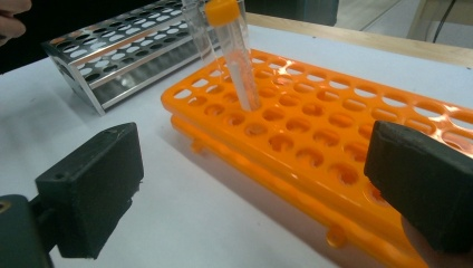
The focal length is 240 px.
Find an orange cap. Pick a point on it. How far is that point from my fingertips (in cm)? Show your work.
Where the fingertips would meet: pixel (255, 148), depth ≈ 11.2 cm
Orange cap: pixel (225, 16), depth ≈ 14.7 cm
Ahead = object depth - fingertip depth = 14.7 - 11.2 = 3.5 cm
Right of the fingertips ≈ -1.5 cm
Down from the fingertips ≈ -7.8 cm
Total distance = √(ahead² + right² + down²) = √(3.5² + (-1.5)² + (-7.8)²) = 8.7 cm
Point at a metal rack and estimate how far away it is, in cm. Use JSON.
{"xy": [112, 57], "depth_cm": 30.5}
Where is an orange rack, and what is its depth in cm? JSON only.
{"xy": [295, 143], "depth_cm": 16.7}
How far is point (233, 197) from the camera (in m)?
0.199
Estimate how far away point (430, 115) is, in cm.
21.3
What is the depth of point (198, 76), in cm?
25.2
